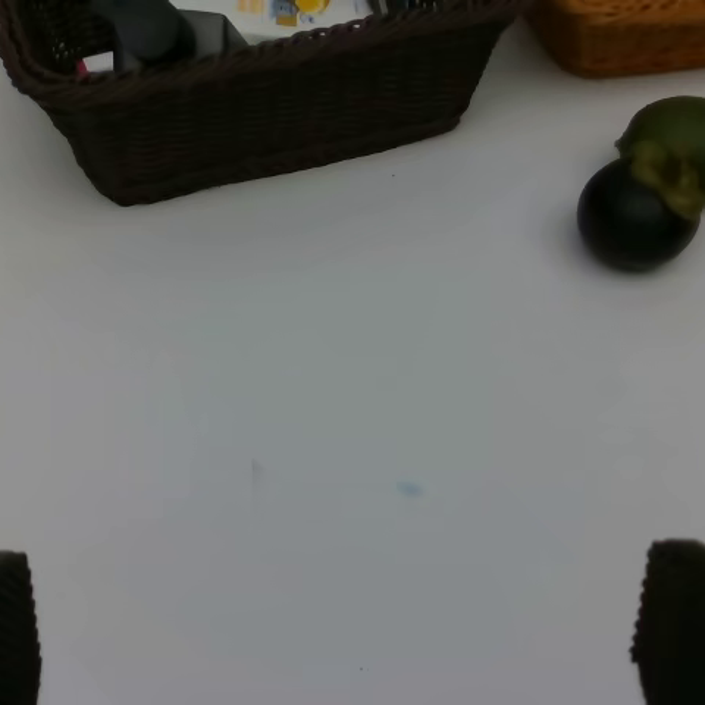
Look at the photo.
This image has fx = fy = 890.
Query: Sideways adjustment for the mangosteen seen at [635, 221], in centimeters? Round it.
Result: 17 to the right
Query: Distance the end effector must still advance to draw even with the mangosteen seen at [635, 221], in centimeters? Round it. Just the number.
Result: 35
